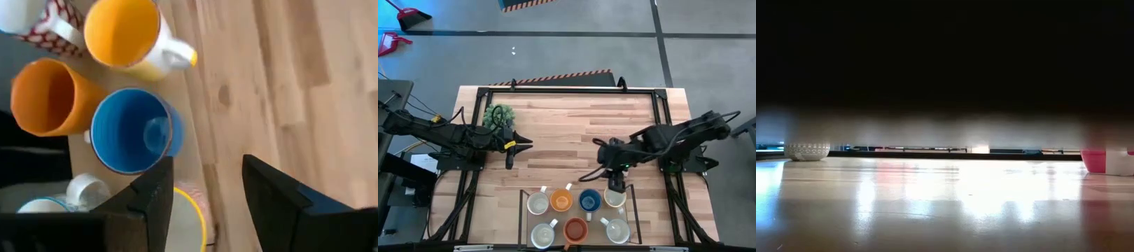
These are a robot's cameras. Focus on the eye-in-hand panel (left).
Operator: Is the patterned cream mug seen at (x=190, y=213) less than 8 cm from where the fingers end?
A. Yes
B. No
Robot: B
